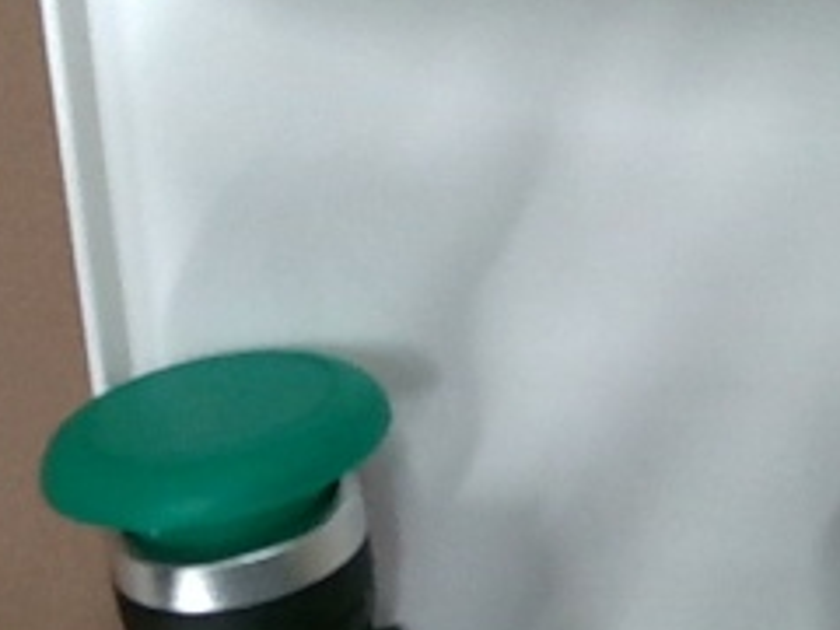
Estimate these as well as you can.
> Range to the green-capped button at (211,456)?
0.165 m
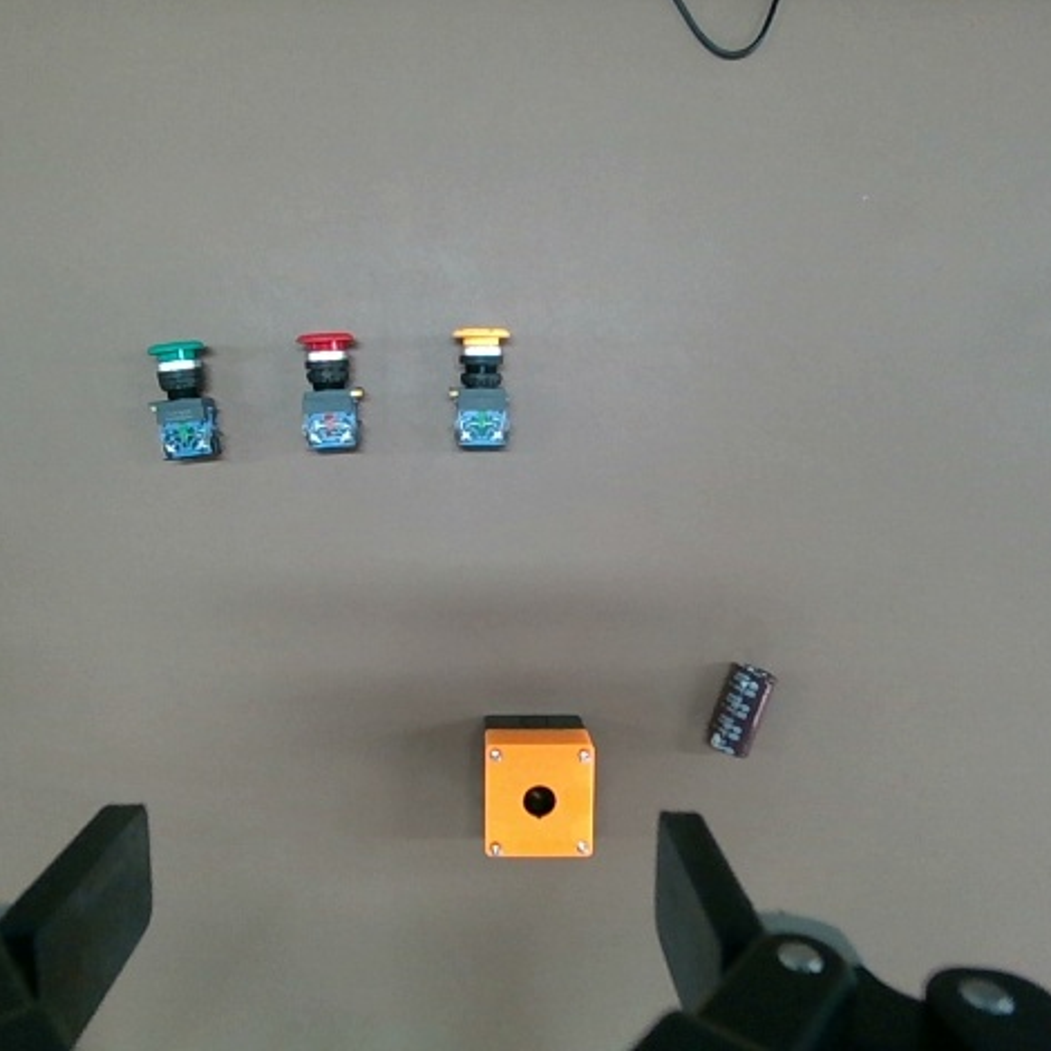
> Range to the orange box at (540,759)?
0.574 m
